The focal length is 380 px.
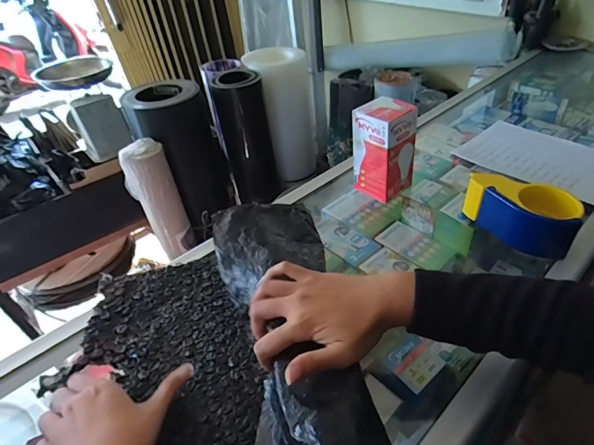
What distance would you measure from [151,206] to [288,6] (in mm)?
1070

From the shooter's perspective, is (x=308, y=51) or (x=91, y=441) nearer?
(x=91, y=441)

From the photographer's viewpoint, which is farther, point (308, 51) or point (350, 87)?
point (308, 51)

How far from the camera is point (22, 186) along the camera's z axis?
4.400ft

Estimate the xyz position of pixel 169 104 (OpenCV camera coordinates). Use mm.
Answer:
(-390, -364, 1234)

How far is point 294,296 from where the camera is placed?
0.328 m

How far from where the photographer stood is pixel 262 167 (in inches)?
58.79

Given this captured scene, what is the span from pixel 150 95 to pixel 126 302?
39.39 inches

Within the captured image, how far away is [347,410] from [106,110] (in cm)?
153.9

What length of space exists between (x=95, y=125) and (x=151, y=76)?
829mm

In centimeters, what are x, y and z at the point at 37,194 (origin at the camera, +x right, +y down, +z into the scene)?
(-85.0, -9.3, 136.1)

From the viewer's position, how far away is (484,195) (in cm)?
47.7

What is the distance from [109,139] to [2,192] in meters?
0.381

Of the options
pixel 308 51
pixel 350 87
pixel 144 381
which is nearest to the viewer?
pixel 144 381

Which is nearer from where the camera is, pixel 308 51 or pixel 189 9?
pixel 308 51

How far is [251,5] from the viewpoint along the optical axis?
75.57 inches

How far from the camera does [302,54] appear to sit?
1.506 meters

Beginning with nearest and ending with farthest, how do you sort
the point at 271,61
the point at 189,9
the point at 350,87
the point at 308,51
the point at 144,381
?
the point at 144,381 < the point at 350,87 < the point at 271,61 < the point at 308,51 < the point at 189,9

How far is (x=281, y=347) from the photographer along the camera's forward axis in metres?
0.311

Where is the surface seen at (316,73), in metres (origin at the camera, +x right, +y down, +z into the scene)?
(0.099, -0.722, 1.856)

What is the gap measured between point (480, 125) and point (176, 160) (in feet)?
3.044

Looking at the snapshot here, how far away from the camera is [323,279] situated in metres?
0.335

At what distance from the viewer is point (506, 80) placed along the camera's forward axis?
1153mm
